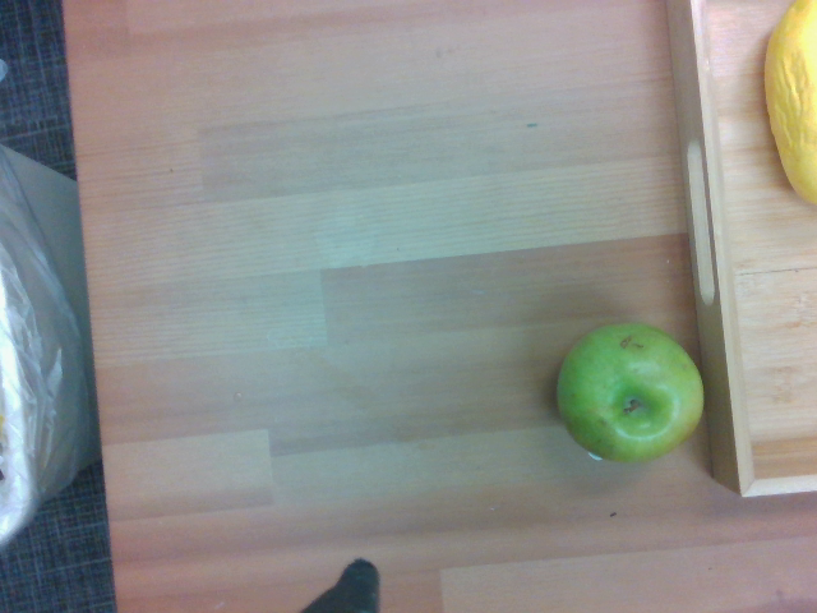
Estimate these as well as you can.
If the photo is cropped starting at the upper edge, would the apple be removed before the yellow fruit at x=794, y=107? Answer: No
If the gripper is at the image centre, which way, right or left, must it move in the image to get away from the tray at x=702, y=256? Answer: Left
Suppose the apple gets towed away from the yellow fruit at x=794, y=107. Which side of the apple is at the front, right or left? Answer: Left
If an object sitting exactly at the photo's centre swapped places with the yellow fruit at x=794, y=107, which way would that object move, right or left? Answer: Right
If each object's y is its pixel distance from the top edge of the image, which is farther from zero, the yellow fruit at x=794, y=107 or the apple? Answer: The apple
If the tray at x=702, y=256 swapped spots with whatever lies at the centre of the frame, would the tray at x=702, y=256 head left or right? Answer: Left
